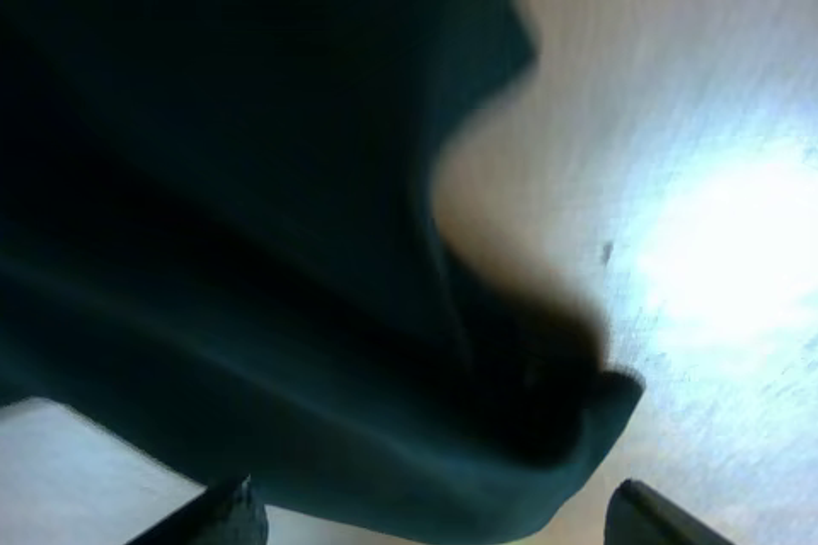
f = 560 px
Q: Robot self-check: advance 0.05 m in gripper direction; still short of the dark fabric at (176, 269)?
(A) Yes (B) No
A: A
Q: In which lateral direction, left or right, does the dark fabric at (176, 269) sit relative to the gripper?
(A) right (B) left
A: B
